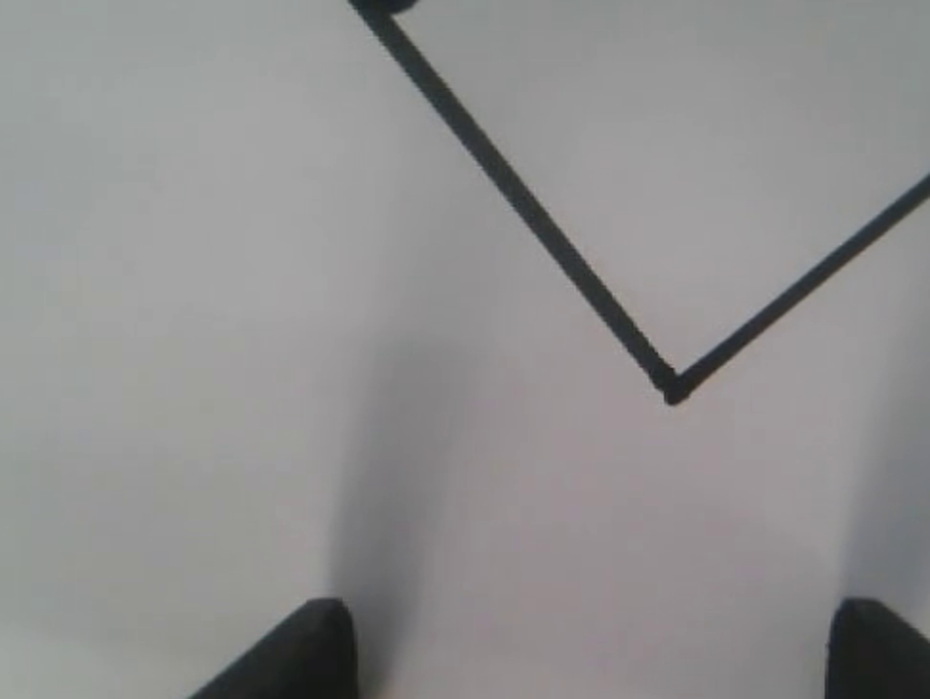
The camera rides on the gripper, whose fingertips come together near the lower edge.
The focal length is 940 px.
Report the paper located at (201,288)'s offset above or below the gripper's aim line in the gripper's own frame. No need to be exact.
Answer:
Up 4cm.
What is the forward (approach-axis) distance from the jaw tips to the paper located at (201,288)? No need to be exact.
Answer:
About 3cm.
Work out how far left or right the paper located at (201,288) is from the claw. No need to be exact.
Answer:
Left 5cm.
